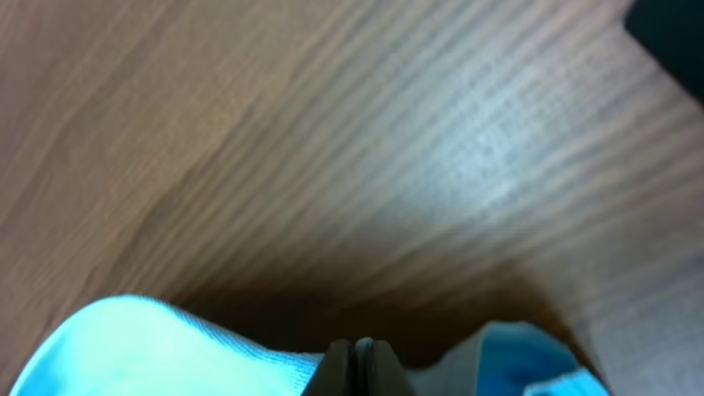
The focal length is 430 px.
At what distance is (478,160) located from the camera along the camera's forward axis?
0.205 metres

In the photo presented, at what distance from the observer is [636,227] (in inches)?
7.10

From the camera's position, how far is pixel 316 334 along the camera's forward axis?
25.3 cm

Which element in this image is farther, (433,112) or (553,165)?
(433,112)

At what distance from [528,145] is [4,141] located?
41.2 cm

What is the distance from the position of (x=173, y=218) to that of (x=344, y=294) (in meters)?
0.133

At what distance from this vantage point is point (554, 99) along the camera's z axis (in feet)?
0.621

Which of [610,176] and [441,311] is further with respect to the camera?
[441,311]

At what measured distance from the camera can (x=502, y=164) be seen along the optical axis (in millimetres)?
201

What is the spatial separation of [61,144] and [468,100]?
30.9 cm

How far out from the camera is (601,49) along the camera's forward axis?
180mm

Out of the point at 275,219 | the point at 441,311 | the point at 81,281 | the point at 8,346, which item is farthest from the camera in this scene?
the point at 8,346

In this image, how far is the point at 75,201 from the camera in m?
0.335

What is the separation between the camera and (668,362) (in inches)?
7.07

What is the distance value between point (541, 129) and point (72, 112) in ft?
1.070

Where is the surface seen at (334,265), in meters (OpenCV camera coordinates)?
(-0.010, 0.038, 0.244)

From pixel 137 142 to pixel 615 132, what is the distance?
28.7 centimetres

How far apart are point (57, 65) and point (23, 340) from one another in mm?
245

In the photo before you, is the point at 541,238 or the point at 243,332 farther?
the point at 243,332

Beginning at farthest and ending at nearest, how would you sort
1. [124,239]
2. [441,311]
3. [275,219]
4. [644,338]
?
[124,239]
[275,219]
[441,311]
[644,338]

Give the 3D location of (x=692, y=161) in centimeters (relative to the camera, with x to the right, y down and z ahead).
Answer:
(13.8, -1.5, 17.0)

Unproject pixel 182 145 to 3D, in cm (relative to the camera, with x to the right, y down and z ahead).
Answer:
(-11.0, -3.4, 28.3)

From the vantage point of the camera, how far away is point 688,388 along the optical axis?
17.7 centimetres
